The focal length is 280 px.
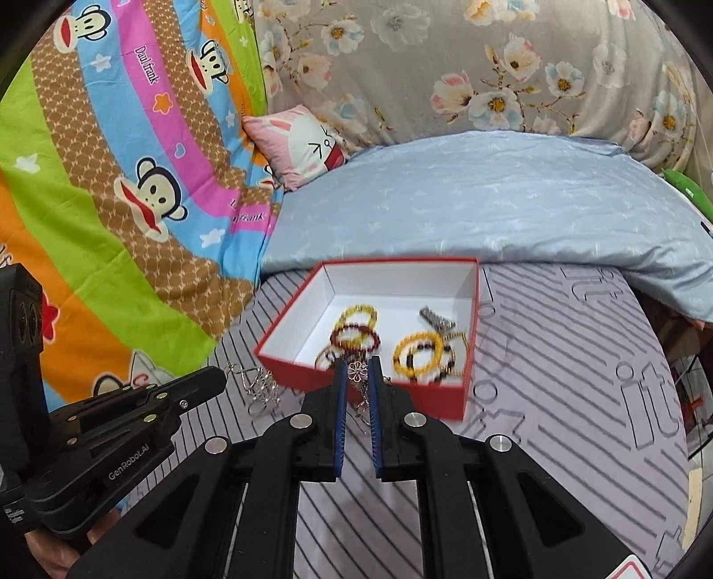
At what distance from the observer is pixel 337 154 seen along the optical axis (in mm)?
1032

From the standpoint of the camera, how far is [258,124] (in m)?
0.799

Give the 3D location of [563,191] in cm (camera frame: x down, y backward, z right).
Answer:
(-24.4, -46.0, 46.1)

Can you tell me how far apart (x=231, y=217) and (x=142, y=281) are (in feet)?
0.995

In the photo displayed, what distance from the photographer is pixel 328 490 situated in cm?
21.6

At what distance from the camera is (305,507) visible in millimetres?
206

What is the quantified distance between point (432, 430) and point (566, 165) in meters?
0.883

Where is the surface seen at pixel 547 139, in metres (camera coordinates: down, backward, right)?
(-0.603, -0.722, 0.710)

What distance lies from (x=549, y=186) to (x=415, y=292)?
456 mm

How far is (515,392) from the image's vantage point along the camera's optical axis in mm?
235

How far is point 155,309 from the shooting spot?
1.270 ft

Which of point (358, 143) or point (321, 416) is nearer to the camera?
point (321, 416)

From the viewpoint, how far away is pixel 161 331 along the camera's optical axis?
37.4cm

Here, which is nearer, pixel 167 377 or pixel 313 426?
pixel 313 426

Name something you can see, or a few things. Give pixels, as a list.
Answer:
- flower-charm chain (357, 371)

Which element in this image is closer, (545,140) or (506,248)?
(506,248)

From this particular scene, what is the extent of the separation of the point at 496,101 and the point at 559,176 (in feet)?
1.611

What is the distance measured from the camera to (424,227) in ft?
1.524
